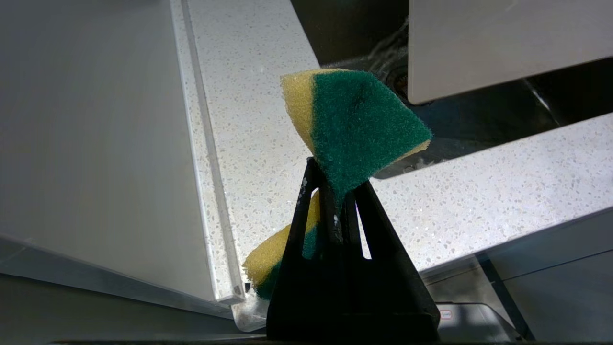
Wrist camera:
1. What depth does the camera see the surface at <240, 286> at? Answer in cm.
Around 28.1 centimeters
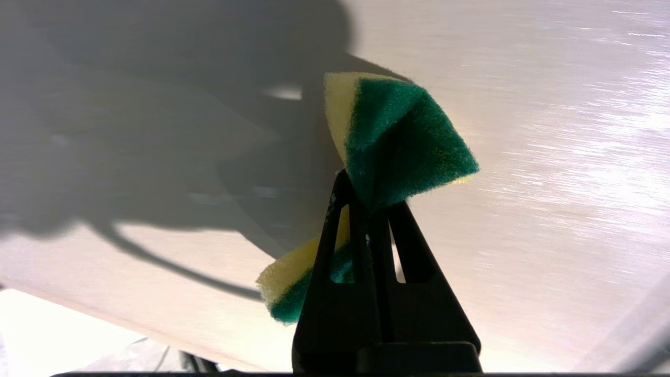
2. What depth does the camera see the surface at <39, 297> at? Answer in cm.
Around 25.2 centimeters
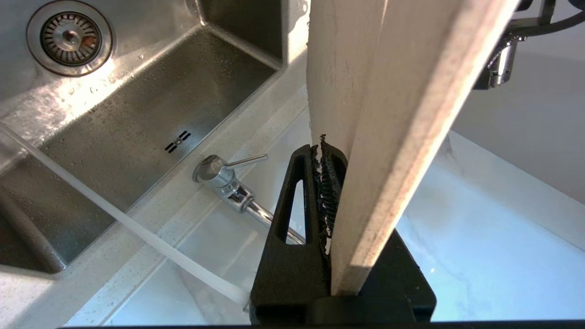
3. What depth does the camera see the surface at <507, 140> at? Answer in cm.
Around 60.6 centimeters
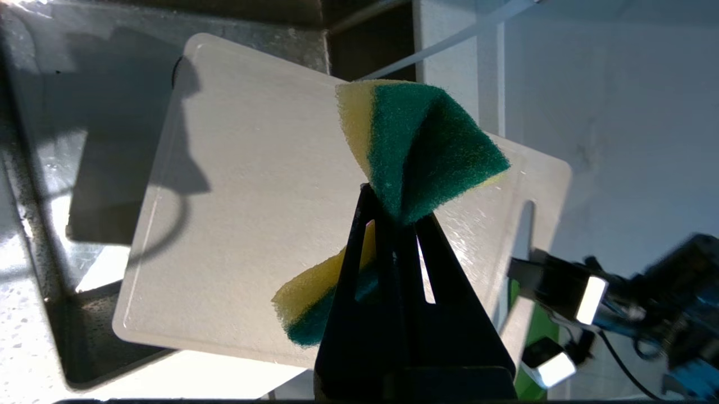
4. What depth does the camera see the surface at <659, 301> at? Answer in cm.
Around 35.5 centimeters
